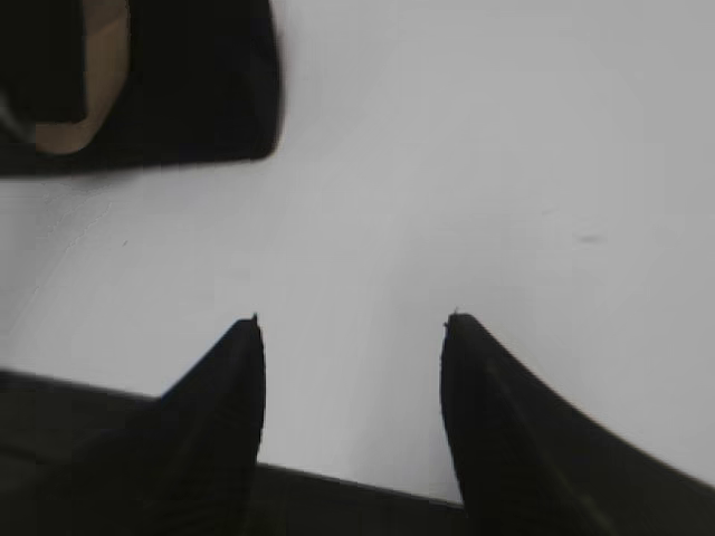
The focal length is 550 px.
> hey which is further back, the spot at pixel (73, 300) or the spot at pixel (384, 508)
the spot at pixel (73, 300)
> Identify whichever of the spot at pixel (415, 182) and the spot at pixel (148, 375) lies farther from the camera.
the spot at pixel (415, 182)
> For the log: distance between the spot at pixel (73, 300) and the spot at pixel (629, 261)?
36.0 cm
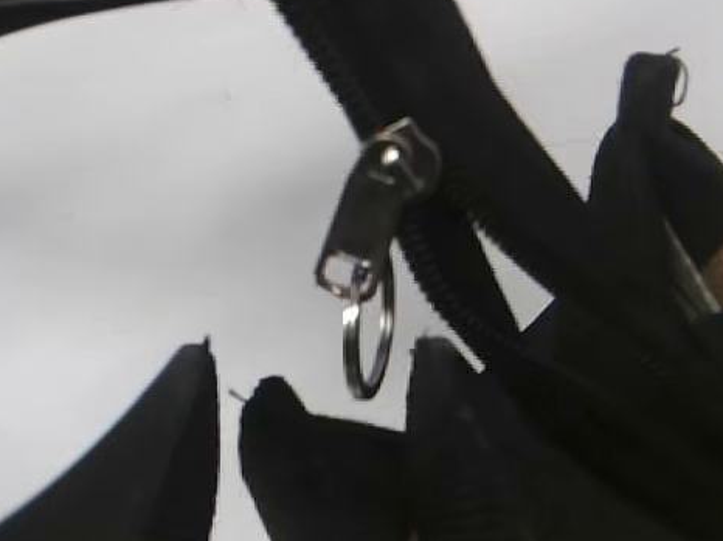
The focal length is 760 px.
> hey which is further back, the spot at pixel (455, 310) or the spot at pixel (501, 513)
the spot at pixel (455, 310)
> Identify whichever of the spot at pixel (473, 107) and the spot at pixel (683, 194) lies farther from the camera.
the spot at pixel (683, 194)
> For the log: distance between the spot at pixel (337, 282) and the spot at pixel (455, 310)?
1.9 cm
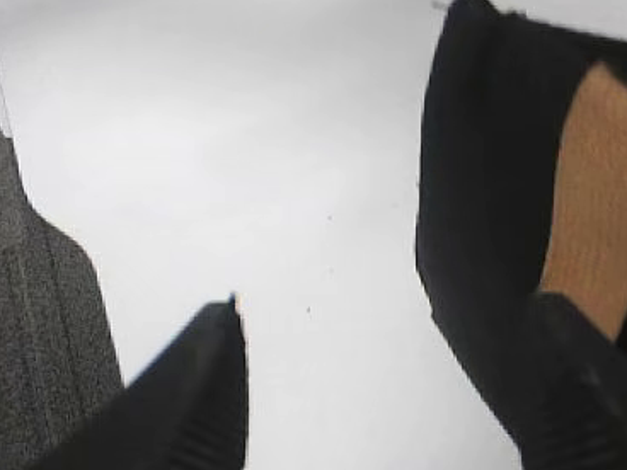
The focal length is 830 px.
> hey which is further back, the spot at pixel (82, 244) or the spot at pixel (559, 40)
the spot at pixel (82, 244)
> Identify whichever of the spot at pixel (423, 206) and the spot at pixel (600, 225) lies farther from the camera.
the spot at pixel (423, 206)
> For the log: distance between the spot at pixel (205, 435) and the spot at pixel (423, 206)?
17.2 cm
